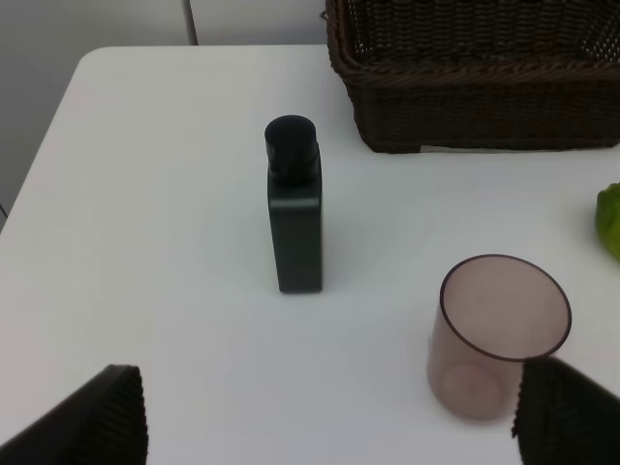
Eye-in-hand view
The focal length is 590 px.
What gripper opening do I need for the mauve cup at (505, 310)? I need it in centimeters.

approx. 6.3 cm

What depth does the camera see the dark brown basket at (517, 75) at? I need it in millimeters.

approx. 441 mm

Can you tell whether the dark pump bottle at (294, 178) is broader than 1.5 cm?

yep

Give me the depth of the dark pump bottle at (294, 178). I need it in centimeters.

approx. 35.1 cm

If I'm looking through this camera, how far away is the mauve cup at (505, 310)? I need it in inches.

approx. 13.8 in

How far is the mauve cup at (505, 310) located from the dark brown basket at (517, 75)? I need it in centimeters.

approx. 19.2 cm

